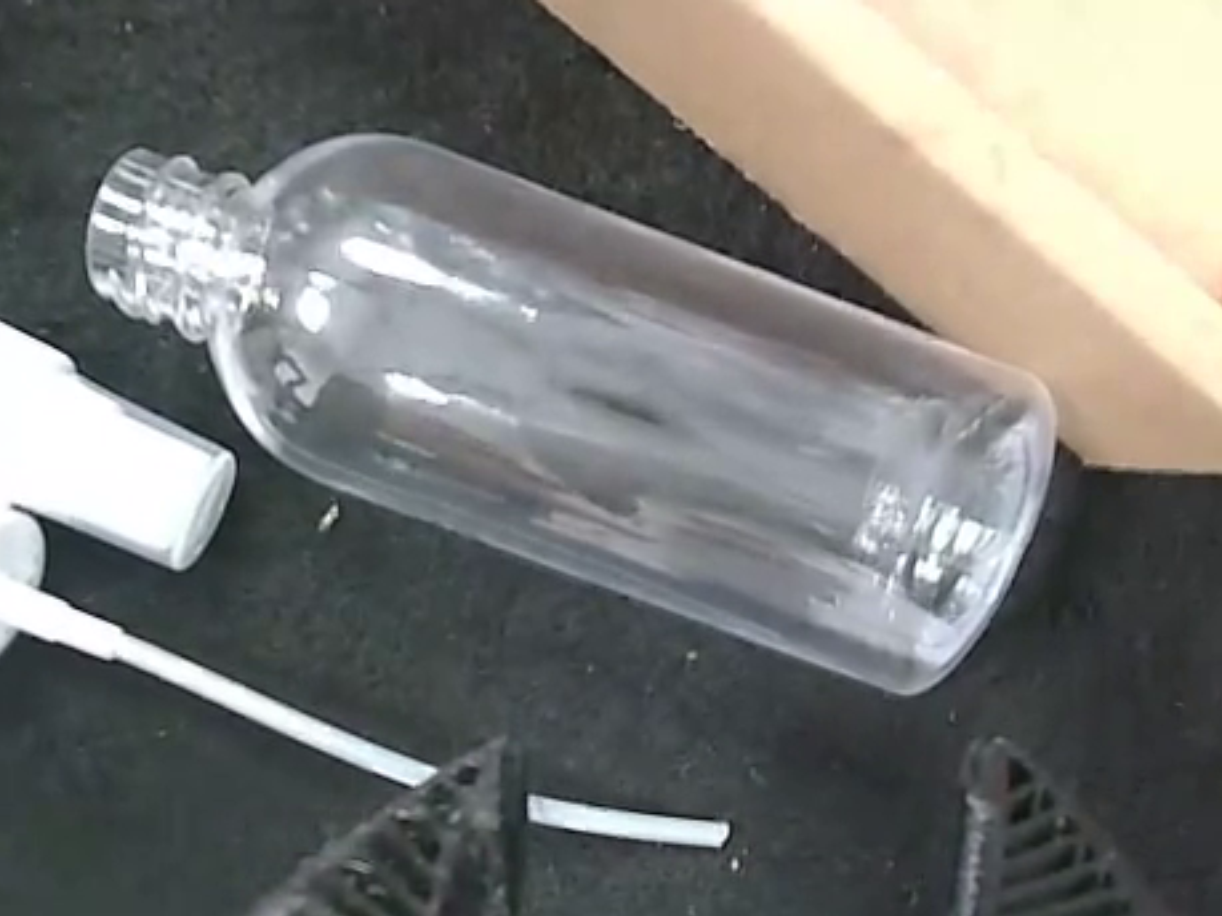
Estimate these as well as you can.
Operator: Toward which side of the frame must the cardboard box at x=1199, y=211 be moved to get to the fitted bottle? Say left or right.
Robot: left
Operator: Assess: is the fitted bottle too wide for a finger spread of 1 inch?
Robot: yes
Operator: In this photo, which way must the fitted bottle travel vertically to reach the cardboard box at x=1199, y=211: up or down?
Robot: up
